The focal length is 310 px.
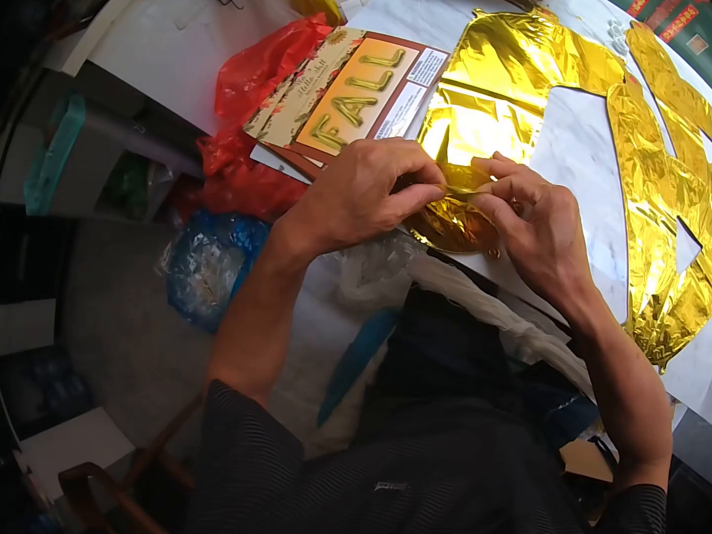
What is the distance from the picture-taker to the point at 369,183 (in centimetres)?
21.5

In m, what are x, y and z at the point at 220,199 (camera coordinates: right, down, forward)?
(-0.368, -0.182, 0.751)

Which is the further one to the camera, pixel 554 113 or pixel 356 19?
pixel 356 19

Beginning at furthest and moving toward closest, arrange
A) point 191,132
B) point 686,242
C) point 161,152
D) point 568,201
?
point 191,132 > point 161,152 > point 686,242 > point 568,201

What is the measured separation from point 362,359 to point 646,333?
0.53 meters

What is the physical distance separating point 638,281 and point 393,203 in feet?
1.00

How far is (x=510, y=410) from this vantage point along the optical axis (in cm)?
39.2

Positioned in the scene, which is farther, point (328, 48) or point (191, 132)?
point (191, 132)

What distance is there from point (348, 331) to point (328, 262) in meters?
0.23

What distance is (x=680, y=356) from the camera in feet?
0.72

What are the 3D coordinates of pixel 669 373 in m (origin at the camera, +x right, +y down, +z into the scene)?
(0.413, 0.138, 0.223)

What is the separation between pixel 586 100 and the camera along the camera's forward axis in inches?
10.22

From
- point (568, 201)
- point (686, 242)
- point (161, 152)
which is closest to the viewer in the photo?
point (568, 201)

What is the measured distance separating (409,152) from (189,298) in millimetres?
818

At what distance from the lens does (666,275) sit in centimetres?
23.2

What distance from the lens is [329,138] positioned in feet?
1.02

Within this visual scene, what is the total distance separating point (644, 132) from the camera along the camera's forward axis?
0.24m

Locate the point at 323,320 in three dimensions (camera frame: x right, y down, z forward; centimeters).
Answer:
(-10.4, 16.8, 96.0)

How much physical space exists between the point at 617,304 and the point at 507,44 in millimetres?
354

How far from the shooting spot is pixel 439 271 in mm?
455

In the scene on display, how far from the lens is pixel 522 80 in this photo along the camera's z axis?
0.902 feet

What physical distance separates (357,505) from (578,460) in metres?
0.74
